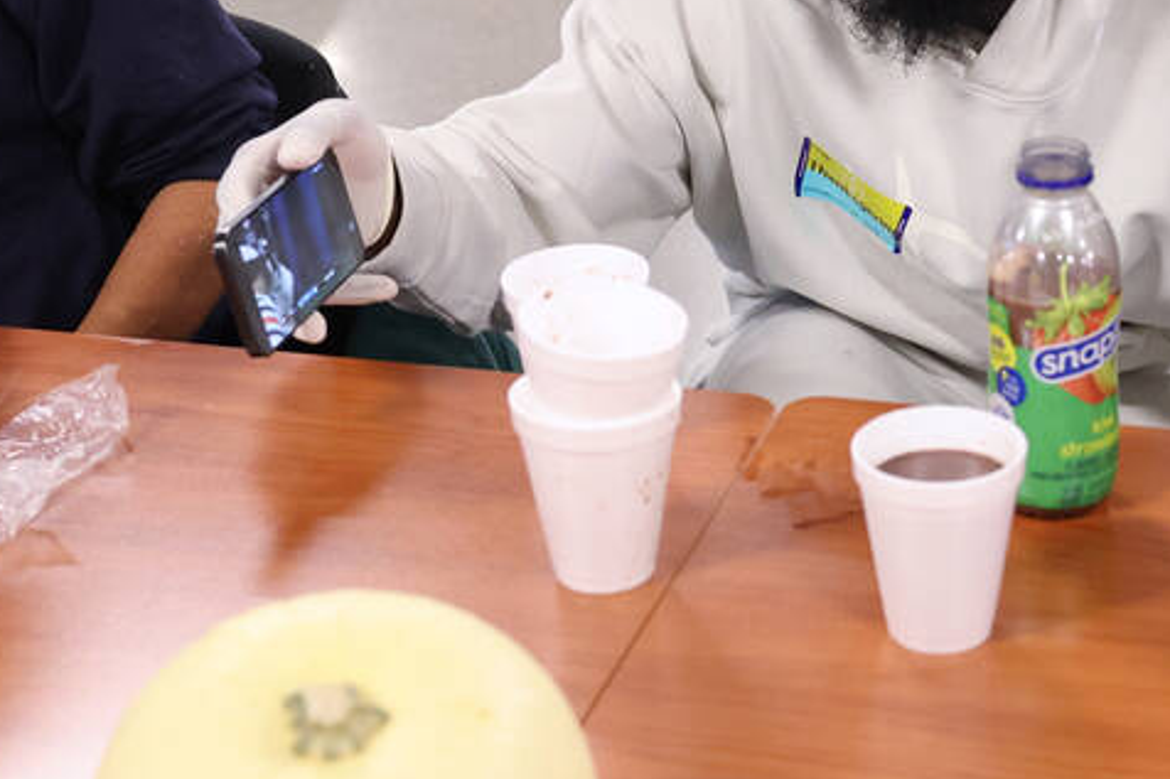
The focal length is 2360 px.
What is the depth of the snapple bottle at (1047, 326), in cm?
144.8
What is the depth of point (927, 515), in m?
1.320
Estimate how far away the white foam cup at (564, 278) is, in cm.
145.1
